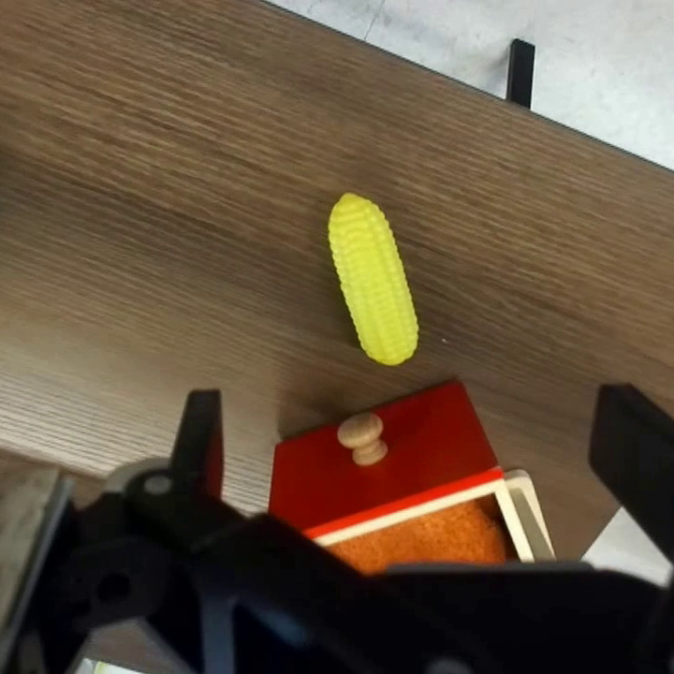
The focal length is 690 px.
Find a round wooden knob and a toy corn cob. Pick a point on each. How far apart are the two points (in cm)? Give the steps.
Round wooden knob: pixel (361, 437), depth ≈ 36.0 cm
Toy corn cob: pixel (374, 280), depth ≈ 32.8 cm
Offset in the image plane ≈ 8.0 cm
Depth offset = 36.0 - 32.8 = 3.2 cm
Straight-line distance = √(offset in the image plane² + depth offset²) = √(8.0² + 3.2²) = 8.6 cm
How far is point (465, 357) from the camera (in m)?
0.379
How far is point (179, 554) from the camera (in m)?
0.099
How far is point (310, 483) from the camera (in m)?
0.357
